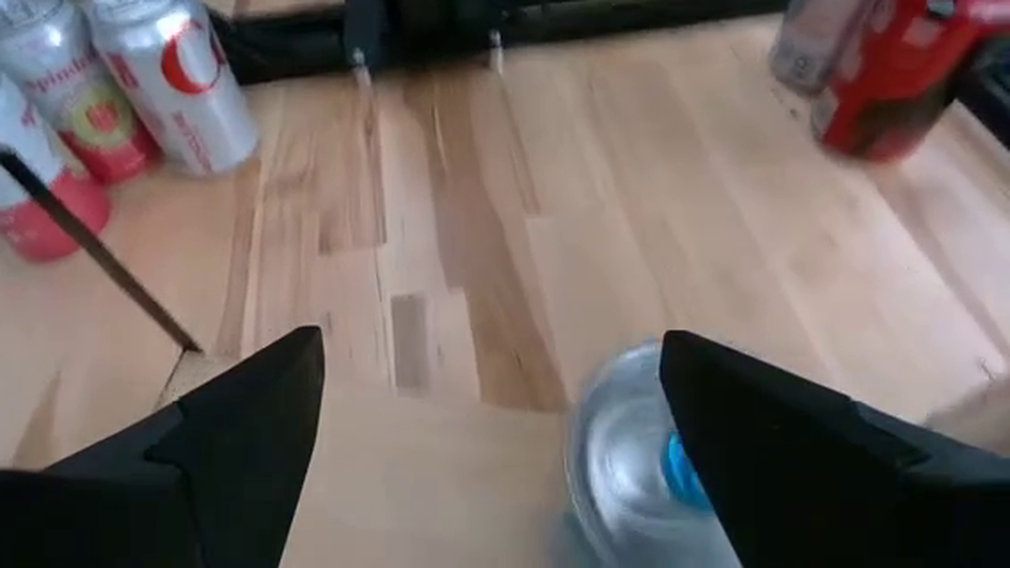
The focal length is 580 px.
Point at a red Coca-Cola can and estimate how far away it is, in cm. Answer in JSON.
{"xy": [941, 9], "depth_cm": 29.2}
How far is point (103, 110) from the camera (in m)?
0.36
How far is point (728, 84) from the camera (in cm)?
42.9
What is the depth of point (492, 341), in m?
0.32
